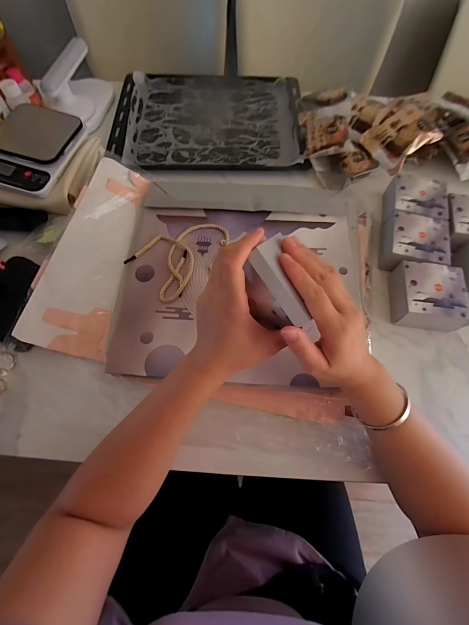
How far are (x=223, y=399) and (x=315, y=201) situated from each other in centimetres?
35.9

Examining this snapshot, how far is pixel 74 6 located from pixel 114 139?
1.706ft

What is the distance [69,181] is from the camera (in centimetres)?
48.5

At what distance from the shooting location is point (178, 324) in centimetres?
40.8

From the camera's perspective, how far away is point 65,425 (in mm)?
372

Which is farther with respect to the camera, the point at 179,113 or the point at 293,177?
the point at 179,113

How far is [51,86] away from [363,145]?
1.884 ft

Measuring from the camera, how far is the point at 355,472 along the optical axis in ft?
1.111

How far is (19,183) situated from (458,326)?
0.683 m

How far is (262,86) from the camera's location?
0.652 metres

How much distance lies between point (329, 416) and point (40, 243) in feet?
1.600

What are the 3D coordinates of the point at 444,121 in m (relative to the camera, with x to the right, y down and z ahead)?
(0.421, -0.383, 0.579)

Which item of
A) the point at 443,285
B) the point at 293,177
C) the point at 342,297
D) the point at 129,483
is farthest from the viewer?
the point at 293,177

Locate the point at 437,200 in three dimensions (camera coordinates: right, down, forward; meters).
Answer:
(0.329, -0.181, 0.470)

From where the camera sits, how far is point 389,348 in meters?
0.417

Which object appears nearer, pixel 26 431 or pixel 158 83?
pixel 26 431

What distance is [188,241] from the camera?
0.455 m

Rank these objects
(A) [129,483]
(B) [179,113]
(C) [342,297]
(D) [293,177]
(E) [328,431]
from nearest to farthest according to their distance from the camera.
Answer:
(C) [342,297] → (A) [129,483] → (E) [328,431] → (D) [293,177] → (B) [179,113]

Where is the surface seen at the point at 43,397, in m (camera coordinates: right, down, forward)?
(-0.251, 0.112, 0.379)

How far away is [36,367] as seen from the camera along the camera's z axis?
1.266ft

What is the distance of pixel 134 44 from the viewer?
81.5cm

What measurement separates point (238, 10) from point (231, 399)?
981 millimetres

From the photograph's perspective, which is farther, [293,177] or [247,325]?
[293,177]
